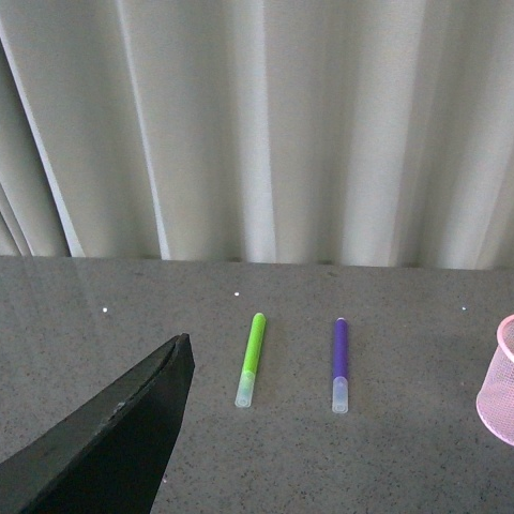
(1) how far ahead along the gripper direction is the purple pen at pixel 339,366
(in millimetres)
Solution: 271 millimetres
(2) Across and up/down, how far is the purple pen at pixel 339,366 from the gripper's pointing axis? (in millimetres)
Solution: right by 11 millimetres, down by 262 millimetres
